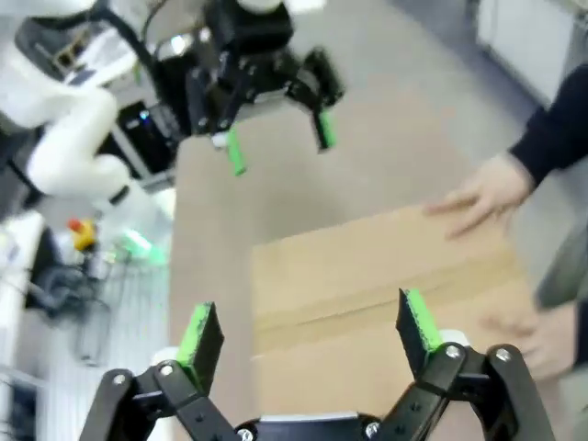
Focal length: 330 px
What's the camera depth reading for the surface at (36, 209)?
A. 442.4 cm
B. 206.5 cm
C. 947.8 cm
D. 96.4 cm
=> B. 206.5 cm
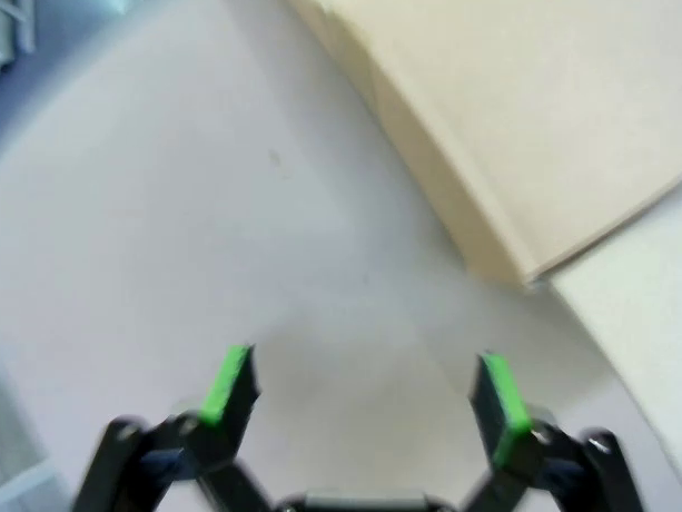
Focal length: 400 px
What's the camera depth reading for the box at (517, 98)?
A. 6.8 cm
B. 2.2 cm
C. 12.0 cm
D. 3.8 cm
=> C. 12.0 cm
